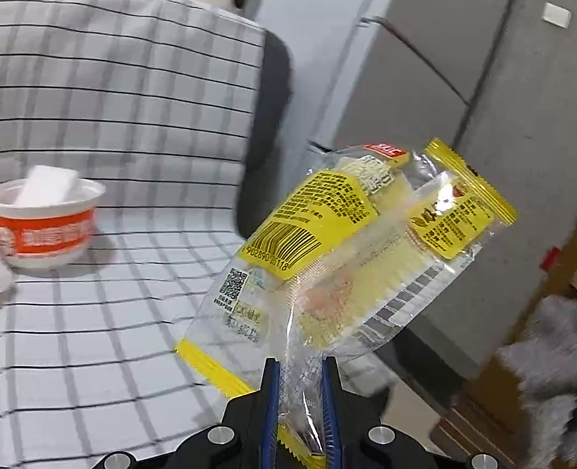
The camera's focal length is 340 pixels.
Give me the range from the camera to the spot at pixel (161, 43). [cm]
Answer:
~38.0 cm
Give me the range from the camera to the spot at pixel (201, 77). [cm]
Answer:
~43.1 cm
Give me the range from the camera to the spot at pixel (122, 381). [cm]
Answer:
~20.8 cm
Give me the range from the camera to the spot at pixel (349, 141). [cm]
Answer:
~60.3 cm
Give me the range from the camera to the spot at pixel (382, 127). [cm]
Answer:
~63.6 cm
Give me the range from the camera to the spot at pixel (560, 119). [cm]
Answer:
~69.7 cm
